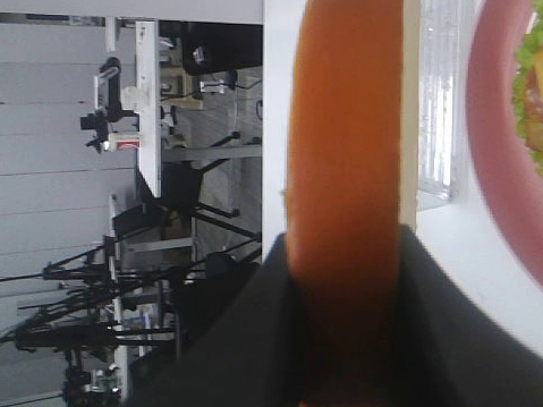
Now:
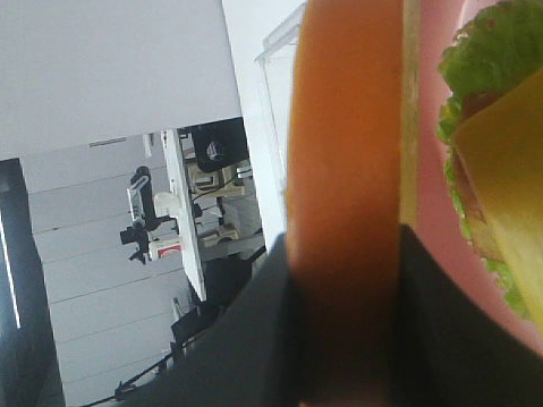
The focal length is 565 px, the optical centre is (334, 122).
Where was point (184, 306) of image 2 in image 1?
[122, 204]
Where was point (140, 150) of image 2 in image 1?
[102, 43]
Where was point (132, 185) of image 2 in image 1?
[100, 73]
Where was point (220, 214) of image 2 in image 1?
[172, 124]
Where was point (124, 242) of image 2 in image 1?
[83, 127]
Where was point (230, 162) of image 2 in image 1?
[213, 70]
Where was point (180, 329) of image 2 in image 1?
[118, 224]
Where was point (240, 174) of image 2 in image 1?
[204, 87]
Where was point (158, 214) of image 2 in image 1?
[124, 107]
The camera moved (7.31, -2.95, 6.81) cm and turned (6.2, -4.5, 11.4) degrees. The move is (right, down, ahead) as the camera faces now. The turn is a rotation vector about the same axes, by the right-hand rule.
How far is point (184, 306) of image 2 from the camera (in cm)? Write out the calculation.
Same point in image 1: (122, 204)
Lens distortion: small
Corrected for the turn = (122, 204) rotated by (-6.2, 4.5, -11.4) degrees = (193, 301)
Parallax in x = 193 - 184 = 9 px, too small to triangulate
Estimated depth ≈ 553.2 cm
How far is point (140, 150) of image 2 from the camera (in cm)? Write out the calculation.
Same point in image 1: (102, 43)
Lens distortion: small
Corrected for the turn = (102, 43) rotated by (-6.2, 4.5, -11.4) degrees = (148, 147)
Parallax in x = 148 - 140 = 8 px, too small to triangulate
Estimated depth ≈ 562.0 cm
